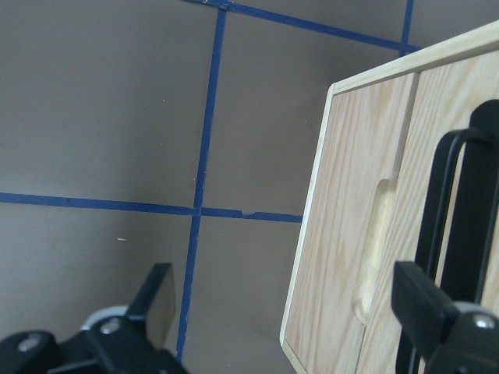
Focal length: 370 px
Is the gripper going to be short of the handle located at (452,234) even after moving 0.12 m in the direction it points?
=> no
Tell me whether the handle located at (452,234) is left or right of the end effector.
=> right
